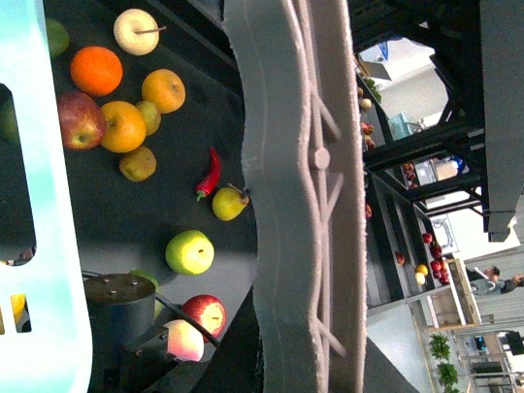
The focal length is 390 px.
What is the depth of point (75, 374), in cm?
21.8
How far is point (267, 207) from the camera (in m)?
0.065
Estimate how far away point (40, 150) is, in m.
0.202
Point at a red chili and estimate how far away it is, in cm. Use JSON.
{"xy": [207, 187], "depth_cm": 73.6}
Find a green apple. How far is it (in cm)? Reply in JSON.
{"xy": [190, 251], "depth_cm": 59.7}
